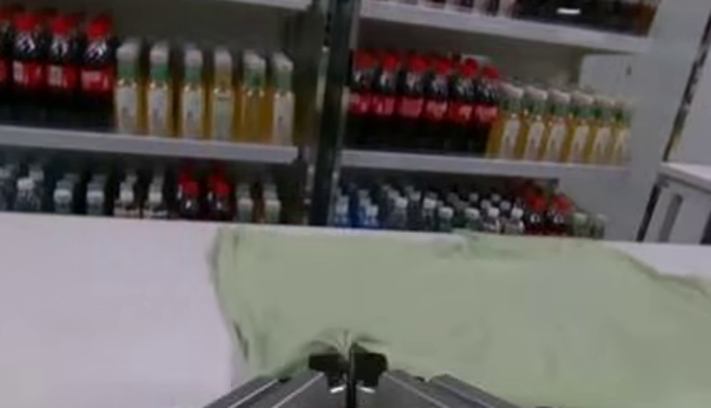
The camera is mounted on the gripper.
From the lens, the green shirt at 529,321 is about 52.2 cm away.
The surface at 323,45 sits 121.5 cm from the camera.
The surface at 228,283 sits 49.6 cm from the camera.
The surface at 598,338 sits 50.8 cm from the camera.
Between the surface at 7,111 and the surface at 556,44, the more distant from the lens is the surface at 556,44.
In this image, the depth of the surface at 355,32 is roughly 123.2 cm.
The straight-line distance between the surface at 598,338 and the green shirt at 529,321 is 5.9 cm.
